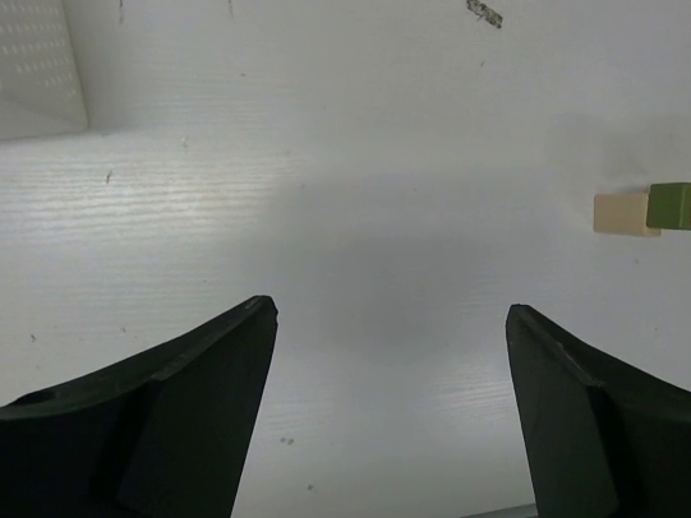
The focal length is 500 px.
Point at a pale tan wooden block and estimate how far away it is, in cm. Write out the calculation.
Position in the image: (620, 214)
Opposite edges: (627, 193), (627, 234)
Size in the image = 234 - 193 = 41 px
Real size: about 2.9 cm
Depth = focal length * real size / size in the image = 500 * 2.9 / 41 = 35.4 cm
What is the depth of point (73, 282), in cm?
31.2
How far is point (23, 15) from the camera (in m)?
0.246
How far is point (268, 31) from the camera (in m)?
0.326
